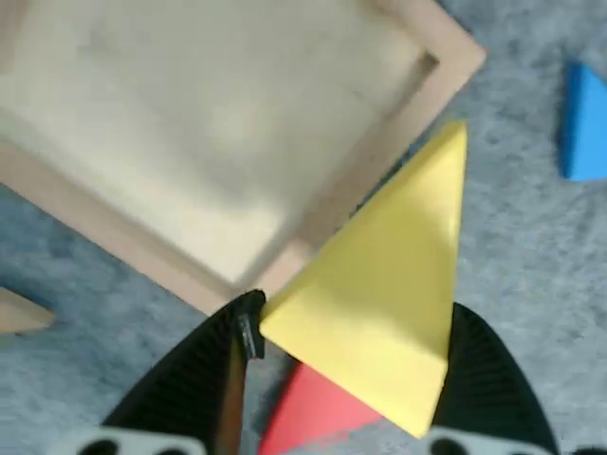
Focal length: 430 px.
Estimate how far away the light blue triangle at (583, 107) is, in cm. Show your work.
Physical span ≈ 3.4 cm
Opposite edges: (583, 64), (583, 180)
Span in the image = 180 - 64 = 116 px
Depth = focal length × physical span / span in the image = 430 × 3.4 / 116 = 12.6 cm
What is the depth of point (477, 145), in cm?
13.8
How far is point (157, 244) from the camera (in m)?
0.145
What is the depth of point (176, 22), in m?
0.124
